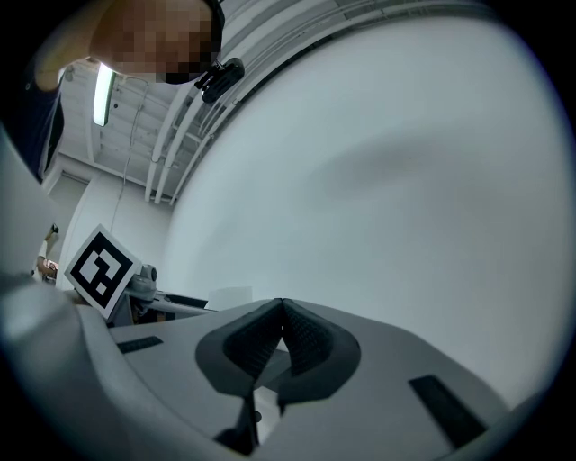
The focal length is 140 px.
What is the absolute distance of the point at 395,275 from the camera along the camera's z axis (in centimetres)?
11.6

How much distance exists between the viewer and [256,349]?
67 millimetres

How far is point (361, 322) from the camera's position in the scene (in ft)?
0.200

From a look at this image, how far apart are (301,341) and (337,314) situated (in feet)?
0.095

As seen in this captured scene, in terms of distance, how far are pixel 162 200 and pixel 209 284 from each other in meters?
2.016

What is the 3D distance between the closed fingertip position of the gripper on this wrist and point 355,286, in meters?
0.090

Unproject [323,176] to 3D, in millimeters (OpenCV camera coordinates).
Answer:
(56, -87, 205)

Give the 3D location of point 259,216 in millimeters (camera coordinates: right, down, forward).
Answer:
(-59, -29, 277)

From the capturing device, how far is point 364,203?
15.6 cm

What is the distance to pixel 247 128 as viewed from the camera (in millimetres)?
532

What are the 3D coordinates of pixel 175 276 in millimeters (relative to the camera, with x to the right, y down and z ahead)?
(-670, 276, 653)

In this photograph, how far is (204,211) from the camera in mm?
538

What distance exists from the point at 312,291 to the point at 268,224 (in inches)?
5.59

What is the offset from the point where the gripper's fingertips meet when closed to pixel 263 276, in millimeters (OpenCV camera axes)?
(-37, 27, 120)

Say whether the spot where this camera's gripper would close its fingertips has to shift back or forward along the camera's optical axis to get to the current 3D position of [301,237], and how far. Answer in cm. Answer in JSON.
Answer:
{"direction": "forward", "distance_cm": 9.4}

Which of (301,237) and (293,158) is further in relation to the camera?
(293,158)

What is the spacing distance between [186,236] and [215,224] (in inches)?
15.69

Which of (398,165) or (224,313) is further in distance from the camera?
(398,165)

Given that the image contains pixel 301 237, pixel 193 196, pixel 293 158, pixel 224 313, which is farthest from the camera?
pixel 193 196

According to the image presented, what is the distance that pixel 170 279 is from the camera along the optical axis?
746 mm

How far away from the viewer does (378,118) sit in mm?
164

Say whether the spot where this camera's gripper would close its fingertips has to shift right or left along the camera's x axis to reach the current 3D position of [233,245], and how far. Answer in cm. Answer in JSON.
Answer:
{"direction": "left", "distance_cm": 12.4}

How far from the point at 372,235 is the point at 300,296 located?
12.2cm

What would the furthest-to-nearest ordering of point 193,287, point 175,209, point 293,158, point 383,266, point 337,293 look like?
point 175,209, point 193,287, point 293,158, point 337,293, point 383,266

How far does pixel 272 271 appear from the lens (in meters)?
0.217

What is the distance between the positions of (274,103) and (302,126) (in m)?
0.345

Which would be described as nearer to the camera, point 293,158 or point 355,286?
point 355,286
